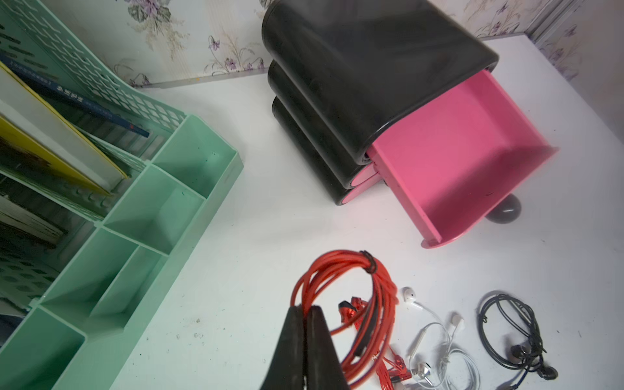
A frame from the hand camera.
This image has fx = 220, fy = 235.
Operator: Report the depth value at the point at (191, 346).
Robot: I'd say 10.8 inches.
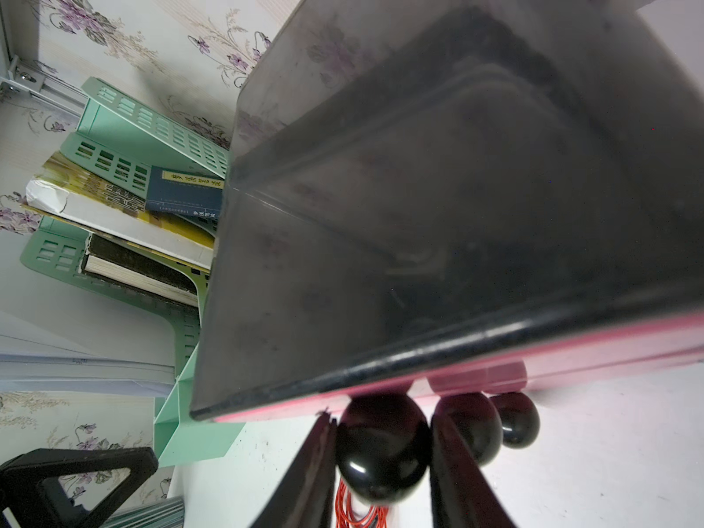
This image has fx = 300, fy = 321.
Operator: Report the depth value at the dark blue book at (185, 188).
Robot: I'd say 18.0 inches.
